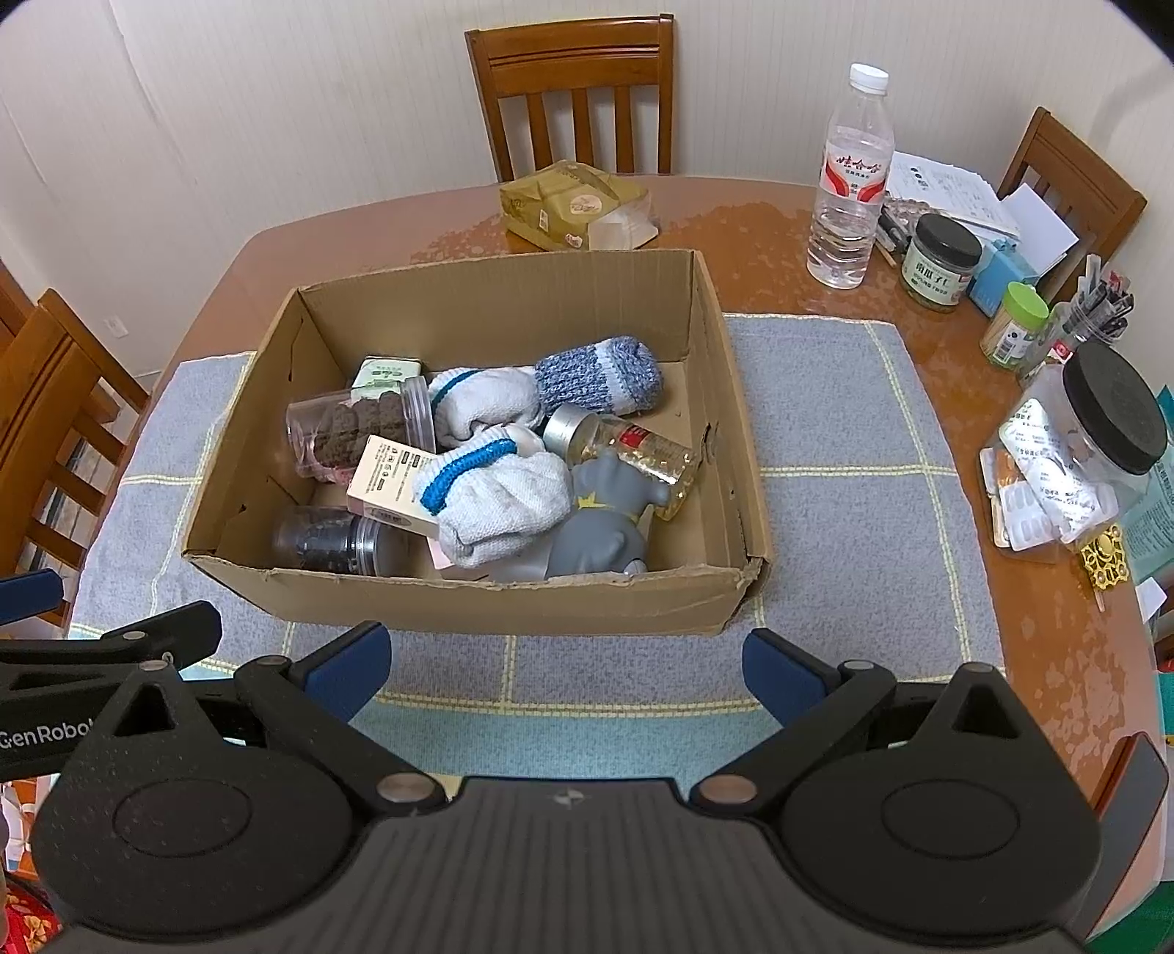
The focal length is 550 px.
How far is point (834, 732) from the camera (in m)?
0.07
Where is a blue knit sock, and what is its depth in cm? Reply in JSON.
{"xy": [613, 376], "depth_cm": 33.7}
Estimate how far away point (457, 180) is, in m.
1.03
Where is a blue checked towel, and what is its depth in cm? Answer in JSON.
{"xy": [878, 574], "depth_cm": 30.4}
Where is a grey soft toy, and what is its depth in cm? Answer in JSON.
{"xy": [601, 538], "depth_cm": 23.4}
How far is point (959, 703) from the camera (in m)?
0.07
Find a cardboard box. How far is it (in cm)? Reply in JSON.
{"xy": [515, 310], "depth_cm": 35.9}
